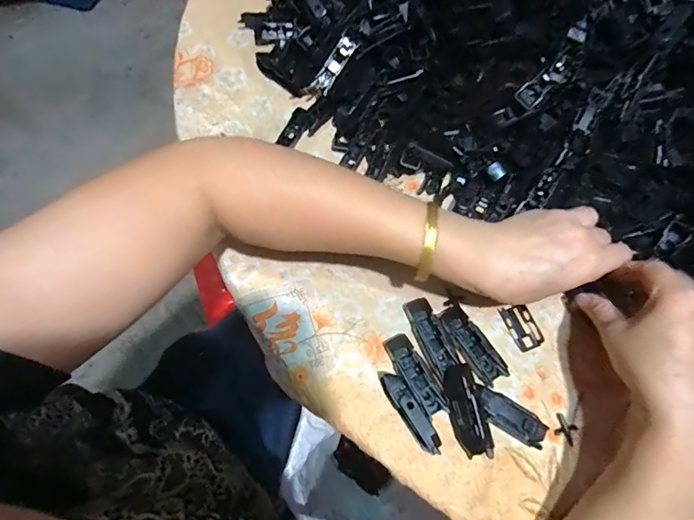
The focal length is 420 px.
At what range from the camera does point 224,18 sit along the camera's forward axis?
484mm

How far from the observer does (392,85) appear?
403 mm

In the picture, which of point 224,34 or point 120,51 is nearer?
point 224,34

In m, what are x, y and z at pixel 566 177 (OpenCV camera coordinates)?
(0.191, -0.072, 0.367)

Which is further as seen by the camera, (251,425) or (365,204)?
(251,425)

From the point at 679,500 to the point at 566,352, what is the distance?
0.125 metres

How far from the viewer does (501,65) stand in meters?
0.373

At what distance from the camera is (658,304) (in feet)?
0.928

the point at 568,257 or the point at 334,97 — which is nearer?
the point at 568,257

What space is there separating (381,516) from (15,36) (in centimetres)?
179.4

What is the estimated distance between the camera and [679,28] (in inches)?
13.40

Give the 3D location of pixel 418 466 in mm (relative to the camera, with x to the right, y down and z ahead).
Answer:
(54, 155, 318)

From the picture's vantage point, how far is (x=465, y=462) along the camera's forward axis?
319 mm

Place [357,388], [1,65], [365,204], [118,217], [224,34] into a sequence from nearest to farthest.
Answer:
[118,217]
[365,204]
[357,388]
[224,34]
[1,65]

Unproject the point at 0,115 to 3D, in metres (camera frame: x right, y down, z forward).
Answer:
(-1.202, -0.502, 1.465)

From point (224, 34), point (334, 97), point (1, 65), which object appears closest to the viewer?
point (334, 97)

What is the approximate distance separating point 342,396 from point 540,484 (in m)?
0.162

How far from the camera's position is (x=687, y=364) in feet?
0.859

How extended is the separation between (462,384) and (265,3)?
46.3cm

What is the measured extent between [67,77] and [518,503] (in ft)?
5.831

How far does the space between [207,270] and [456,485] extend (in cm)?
51.7

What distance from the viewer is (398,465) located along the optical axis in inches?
12.56

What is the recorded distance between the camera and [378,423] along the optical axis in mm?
329
